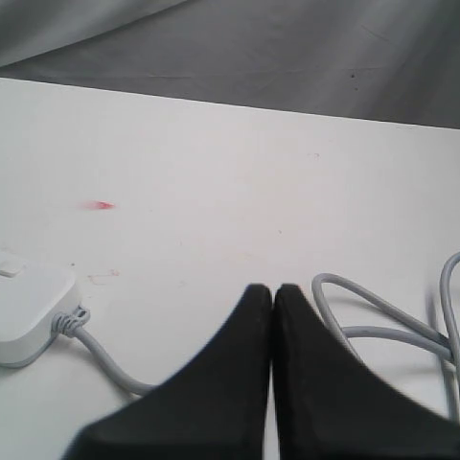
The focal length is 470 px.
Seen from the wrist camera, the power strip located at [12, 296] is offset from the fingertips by 16.5 centimeters to the left.
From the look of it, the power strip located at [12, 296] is 31.1 centimeters from the camera.
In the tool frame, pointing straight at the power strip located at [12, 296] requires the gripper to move down.
